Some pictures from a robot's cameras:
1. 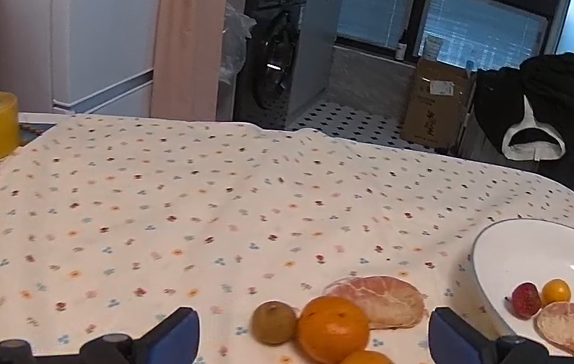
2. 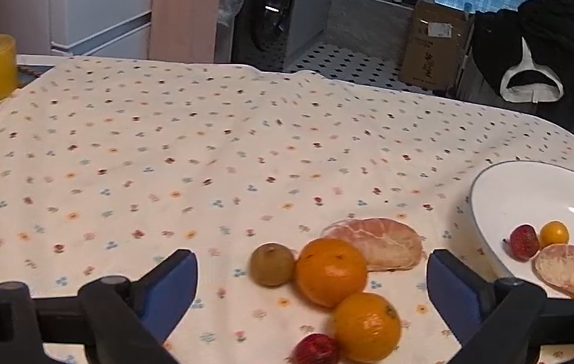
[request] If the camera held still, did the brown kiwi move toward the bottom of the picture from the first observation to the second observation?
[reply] No.
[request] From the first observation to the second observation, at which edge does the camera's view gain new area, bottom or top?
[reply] Bottom.
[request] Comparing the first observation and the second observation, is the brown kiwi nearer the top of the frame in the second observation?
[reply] Yes.
